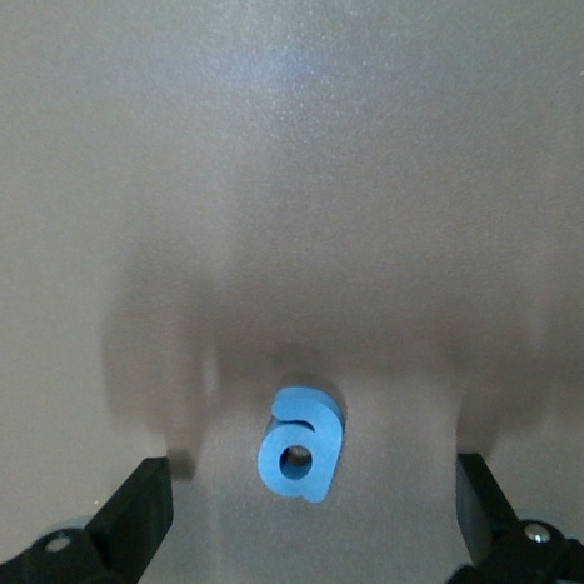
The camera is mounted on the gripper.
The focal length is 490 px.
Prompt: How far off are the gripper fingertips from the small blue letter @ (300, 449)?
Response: 16 millimetres in a straight line.

